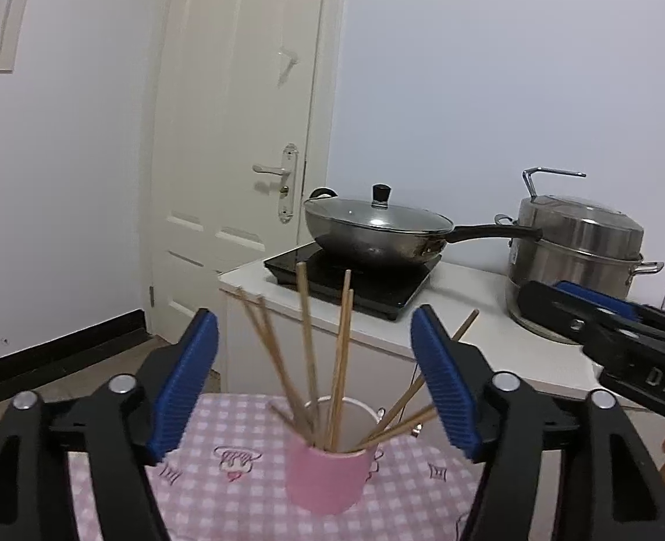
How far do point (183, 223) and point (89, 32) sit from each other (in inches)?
37.52

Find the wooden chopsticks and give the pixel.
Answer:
[308, 350]

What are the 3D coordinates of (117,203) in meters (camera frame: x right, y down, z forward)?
(-0.992, -0.282, 1.431)

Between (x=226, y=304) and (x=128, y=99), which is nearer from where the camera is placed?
(x=226, y=304)

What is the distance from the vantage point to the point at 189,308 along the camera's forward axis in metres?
1.53

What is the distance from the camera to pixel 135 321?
1686 millimetres

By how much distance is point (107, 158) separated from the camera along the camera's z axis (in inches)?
51.86

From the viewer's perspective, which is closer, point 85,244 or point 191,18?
point 191,18

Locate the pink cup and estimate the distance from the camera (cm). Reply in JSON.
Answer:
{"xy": [327, 473], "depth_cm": 28.1}

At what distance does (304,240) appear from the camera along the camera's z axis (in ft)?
3.76

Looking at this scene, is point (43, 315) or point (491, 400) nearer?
point (491, 400)

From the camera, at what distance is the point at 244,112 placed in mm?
1132

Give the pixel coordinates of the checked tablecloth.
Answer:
(254, 531)

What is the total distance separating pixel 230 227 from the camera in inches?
50.83

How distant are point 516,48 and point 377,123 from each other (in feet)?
1.49

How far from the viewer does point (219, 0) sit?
1.06 metres

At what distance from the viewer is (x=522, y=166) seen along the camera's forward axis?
0.80 metres

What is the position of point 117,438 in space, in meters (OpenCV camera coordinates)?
(-0.043, 0.037, 0.059)

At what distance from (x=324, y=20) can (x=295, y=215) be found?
0.63m

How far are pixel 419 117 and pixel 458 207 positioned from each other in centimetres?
26.2
